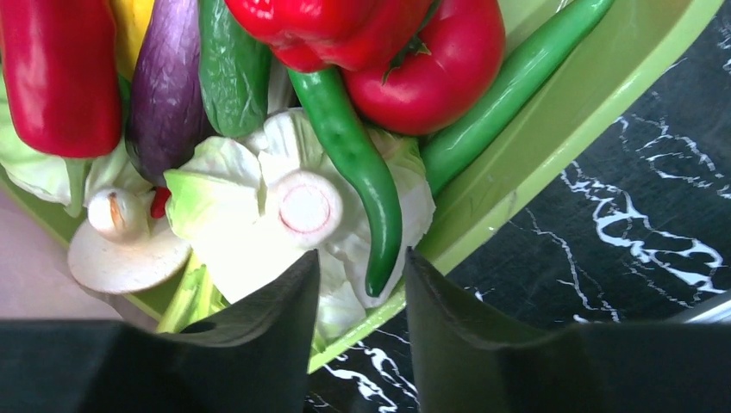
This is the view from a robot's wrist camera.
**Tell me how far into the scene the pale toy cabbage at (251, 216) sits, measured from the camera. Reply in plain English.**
Roughly 0.164 meters from the viewpoint.

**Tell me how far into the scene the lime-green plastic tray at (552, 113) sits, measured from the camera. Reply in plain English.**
Roughly 0.165 meters from the viewpoint.

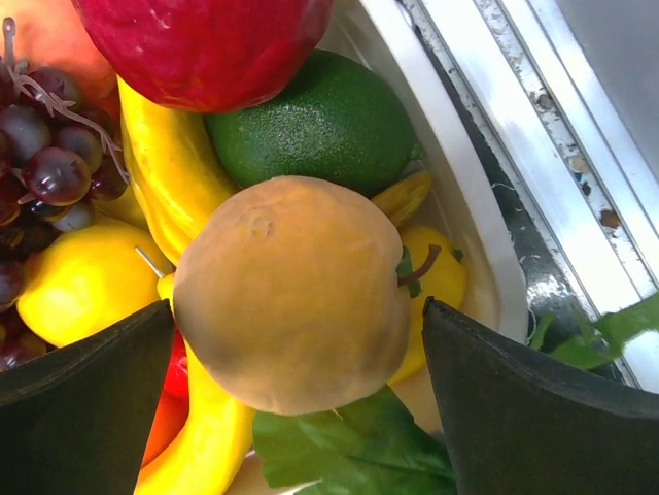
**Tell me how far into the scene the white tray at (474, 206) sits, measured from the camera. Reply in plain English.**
Roughly 0.145 meters from the viewpoint.

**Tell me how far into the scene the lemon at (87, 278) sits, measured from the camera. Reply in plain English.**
Roughly 0.187 meters from the viewpoint.

